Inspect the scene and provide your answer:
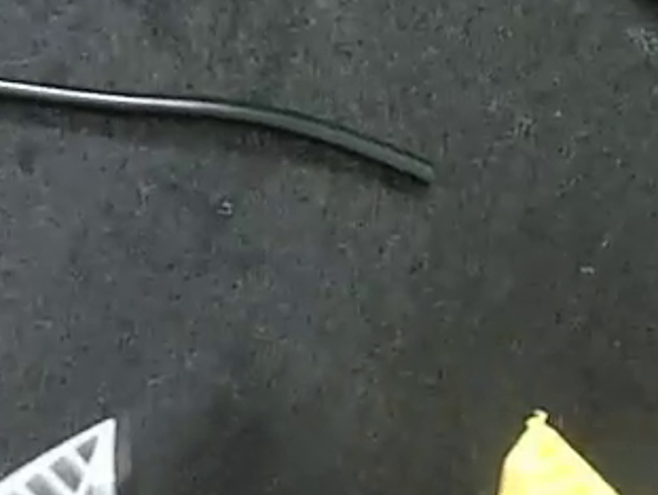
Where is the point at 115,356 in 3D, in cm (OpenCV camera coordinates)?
(-3.6, 1.8, 16.0)

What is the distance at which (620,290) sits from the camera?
19.0cm

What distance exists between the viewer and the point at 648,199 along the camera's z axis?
195 mm

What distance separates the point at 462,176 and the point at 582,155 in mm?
25

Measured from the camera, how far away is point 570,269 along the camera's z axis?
18.8 centimetres

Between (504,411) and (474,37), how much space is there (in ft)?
0.229

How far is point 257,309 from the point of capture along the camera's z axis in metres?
0.169

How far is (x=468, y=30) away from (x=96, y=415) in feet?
0.327

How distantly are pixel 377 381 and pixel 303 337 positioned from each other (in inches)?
0.61

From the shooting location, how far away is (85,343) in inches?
6.25

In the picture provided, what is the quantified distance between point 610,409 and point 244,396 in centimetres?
6.8

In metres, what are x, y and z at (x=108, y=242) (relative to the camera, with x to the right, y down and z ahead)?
(-0.038, -0.001, 0.163)

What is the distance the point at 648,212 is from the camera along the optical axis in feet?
0.638

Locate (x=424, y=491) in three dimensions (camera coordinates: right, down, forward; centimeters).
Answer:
(1.7, 4.3, 17.2)

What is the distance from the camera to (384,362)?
174mm

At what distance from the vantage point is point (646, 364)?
0.189 m

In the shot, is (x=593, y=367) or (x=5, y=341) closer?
(x=5, y=341)

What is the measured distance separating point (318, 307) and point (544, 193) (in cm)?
4.9

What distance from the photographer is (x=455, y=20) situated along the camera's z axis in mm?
190

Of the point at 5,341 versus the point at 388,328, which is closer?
the point at 5,341

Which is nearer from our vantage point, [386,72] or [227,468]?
[227,468]
